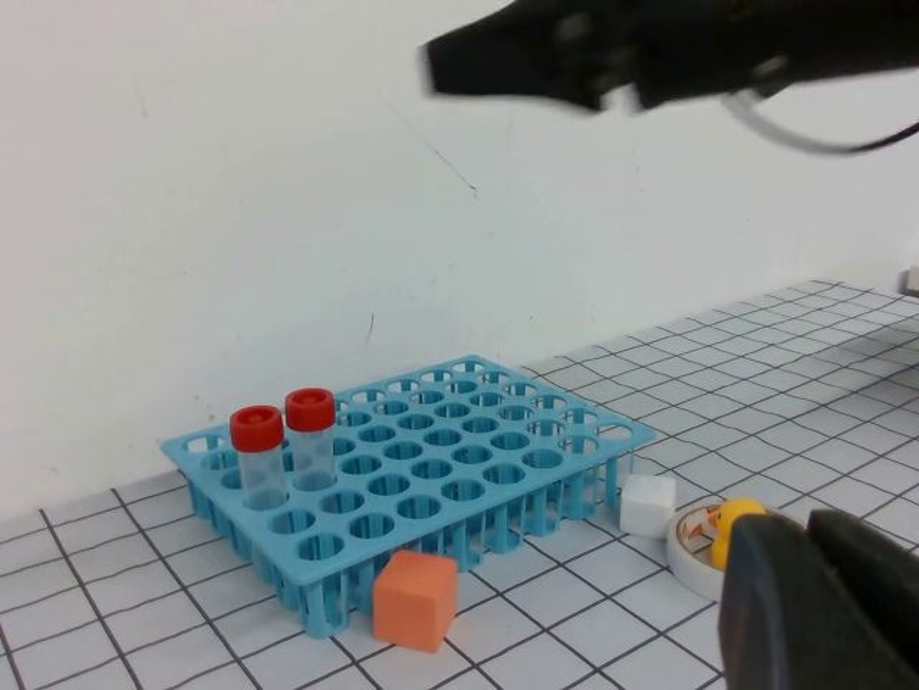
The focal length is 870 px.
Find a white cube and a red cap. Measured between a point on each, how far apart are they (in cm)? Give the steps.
White cube: pixel (649, 496), depth ≈ 58.9 cm
Red cap: pixel (310, 406), depth ≈ 51.3 cm
Offset in the image plane ≈ 22.5 cm
Depth offset = 58.9 − 51.3 = 7.6 cm
Total distance = √(offset in the image plane² + depth offset²) = √(22.5² + 7.6²) = 23.7 cm
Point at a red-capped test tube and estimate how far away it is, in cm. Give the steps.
Pixel: (256, 427)
Edges: (255, 406), (260, 509)
Apparent size = √((260 − 255)² + (509 − 406)²) = 103 px
Actual size ≈ 6.0 cm
Depth = focal length × actual size / apparent size = 870 × 6.0 / 103 = 50.7 cm
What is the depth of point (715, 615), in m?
0.508
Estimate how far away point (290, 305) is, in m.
0.701
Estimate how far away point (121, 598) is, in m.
0.525
